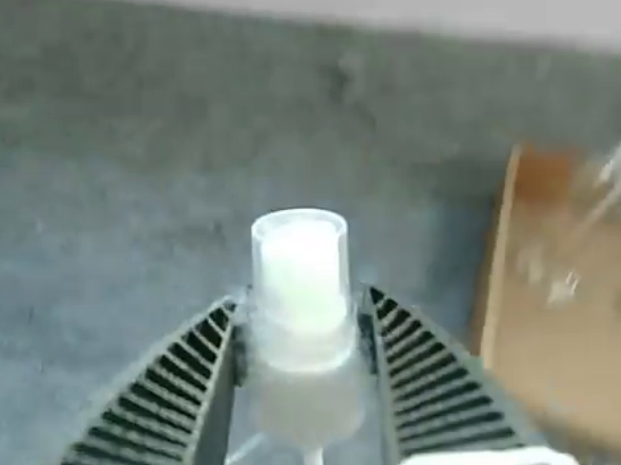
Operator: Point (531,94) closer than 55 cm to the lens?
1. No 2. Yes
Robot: 2
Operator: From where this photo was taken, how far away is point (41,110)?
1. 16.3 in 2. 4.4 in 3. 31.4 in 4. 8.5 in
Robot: 1
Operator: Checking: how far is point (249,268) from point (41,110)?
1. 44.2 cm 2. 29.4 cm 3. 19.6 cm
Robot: 3
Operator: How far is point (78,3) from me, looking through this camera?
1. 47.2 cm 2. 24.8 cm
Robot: 1
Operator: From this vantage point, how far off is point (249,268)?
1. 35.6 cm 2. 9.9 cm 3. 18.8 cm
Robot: 1
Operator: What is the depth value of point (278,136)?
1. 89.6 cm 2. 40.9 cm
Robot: 2
